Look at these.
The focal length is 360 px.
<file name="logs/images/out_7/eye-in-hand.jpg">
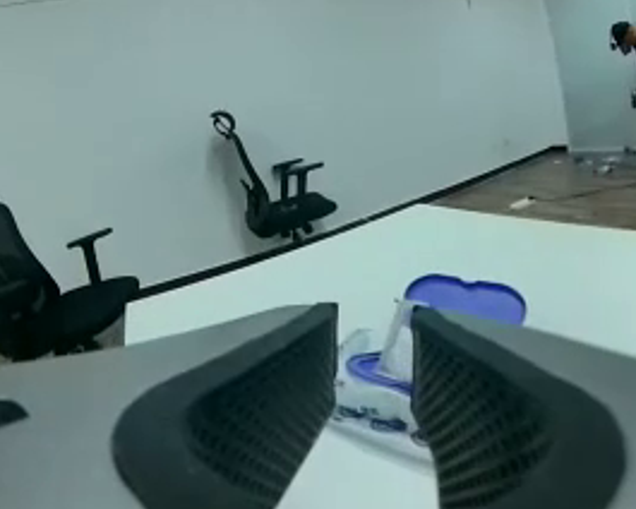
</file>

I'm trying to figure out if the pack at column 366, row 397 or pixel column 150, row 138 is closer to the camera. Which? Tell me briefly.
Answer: That would be the pack at column 366, row 397.
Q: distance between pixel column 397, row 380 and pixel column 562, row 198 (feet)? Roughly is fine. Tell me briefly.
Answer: It comes to 10 feet.
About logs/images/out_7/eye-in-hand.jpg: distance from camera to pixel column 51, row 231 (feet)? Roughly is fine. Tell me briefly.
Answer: Roughly 7 feet.
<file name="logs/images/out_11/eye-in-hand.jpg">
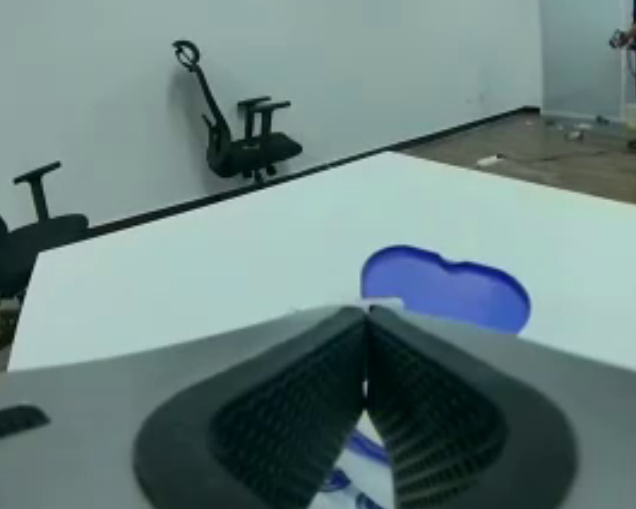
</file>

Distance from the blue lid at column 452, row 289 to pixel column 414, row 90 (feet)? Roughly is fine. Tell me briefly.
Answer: Roughly 11 feet in a straight line.
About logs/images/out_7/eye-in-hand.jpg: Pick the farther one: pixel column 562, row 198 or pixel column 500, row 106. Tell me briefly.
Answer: Pixel column 500, row 106 is the more distant one.
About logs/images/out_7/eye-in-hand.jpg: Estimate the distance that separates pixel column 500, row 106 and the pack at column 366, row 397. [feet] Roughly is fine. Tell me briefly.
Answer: roughly 13 feet
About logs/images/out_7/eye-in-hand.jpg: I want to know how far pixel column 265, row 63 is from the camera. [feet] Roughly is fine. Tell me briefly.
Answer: About 8 feet.
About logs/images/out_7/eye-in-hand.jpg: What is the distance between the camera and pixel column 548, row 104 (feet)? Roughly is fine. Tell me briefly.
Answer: Maybe 12 feet.
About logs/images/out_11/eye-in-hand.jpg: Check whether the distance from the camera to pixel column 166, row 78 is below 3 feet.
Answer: no
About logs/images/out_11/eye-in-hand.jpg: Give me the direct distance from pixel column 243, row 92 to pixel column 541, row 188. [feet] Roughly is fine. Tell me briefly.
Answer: They're about 8 feet apart.
